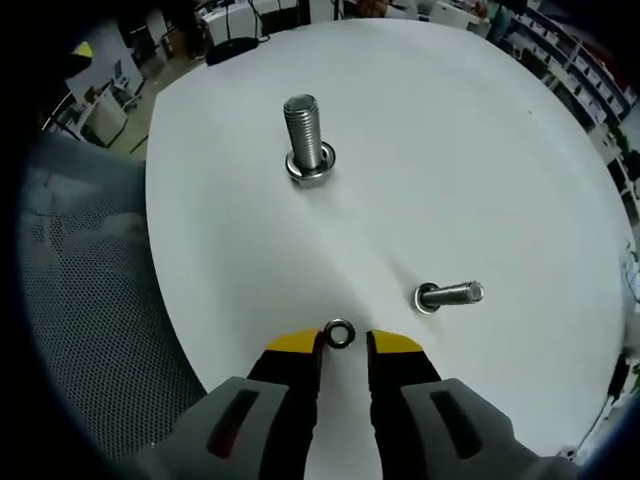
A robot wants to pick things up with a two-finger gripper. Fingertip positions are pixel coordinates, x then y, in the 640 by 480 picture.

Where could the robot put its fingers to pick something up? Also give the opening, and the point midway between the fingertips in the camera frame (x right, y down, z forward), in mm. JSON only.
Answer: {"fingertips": [[274, 158], [338, 128]], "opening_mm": 47, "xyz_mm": [-17, -62, 124]}

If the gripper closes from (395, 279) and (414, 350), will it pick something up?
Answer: No

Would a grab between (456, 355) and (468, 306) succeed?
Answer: No

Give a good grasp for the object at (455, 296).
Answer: [[430, 264], [453, 330]]

